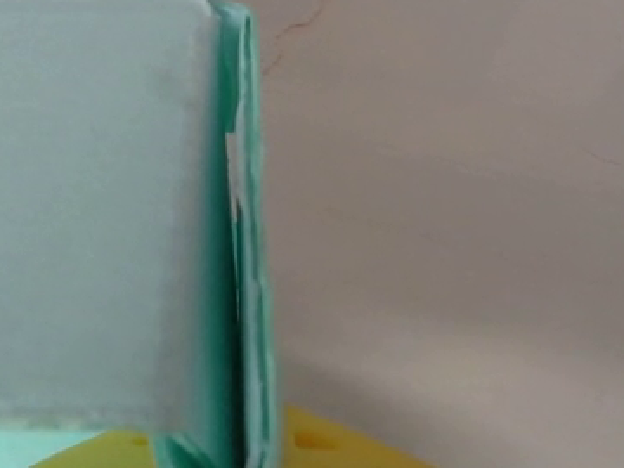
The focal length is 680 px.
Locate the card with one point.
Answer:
[236, 304]

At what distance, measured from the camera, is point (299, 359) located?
0.197 metres

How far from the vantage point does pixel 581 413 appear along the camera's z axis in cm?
19.4

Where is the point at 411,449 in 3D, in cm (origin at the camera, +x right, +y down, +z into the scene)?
(2.6, 5.8, 19.3)

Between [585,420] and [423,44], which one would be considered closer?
[585,420]

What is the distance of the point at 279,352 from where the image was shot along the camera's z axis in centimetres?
19.7

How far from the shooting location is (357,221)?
0.671 ft

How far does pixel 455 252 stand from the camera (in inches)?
7.97

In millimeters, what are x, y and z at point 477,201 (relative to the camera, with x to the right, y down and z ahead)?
(48, -10, 205)

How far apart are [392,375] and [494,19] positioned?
11.3 centimetres

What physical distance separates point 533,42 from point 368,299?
0.307ft

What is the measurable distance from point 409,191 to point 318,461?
138 mm

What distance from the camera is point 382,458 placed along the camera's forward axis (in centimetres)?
7.8

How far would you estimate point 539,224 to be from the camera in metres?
0.203

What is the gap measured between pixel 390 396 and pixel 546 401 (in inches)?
1.63

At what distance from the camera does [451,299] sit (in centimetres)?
20.0
